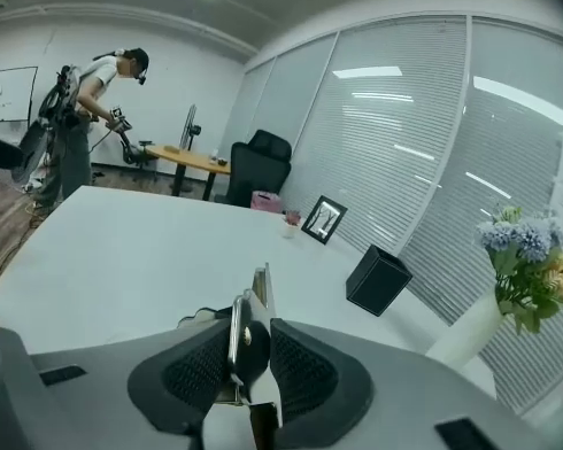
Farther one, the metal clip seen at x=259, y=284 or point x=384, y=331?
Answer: Point x=384, y=331.
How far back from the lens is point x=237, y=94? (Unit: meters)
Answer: 2.738 m.
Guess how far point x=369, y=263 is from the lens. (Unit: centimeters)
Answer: 34.7 cm.
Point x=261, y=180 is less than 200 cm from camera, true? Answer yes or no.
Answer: Yes.
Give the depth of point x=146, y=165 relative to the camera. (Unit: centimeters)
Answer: 243.4 cm.
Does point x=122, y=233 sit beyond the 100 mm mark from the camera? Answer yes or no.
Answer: Yes.
